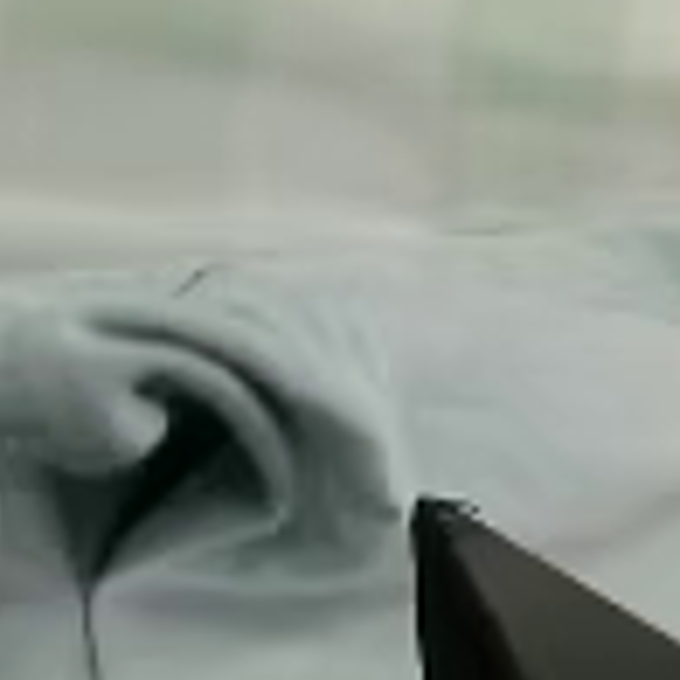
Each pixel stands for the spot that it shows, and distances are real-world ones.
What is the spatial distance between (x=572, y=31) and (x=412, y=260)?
0.049m

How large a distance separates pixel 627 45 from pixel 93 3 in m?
0.105

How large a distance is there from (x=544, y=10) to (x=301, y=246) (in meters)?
0.060

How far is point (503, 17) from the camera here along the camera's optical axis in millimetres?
260

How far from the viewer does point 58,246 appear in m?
0.212

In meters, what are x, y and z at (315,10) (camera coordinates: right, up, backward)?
(-0.003, 0.047, -0.235)

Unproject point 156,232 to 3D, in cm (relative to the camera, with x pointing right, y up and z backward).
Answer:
(-2.5, 1.4, -22.3)

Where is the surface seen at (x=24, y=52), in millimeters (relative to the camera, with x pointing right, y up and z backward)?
(-39, 36, -206)

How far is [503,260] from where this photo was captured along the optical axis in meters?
0.267

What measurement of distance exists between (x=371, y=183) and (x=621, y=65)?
0.057 m

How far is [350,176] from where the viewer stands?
0.246 meters

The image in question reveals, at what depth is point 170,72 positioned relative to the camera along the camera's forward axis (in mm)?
221

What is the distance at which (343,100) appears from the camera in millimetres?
242

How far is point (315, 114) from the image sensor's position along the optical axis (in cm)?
23.9

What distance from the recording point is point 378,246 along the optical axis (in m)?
0.250

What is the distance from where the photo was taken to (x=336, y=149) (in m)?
0.243
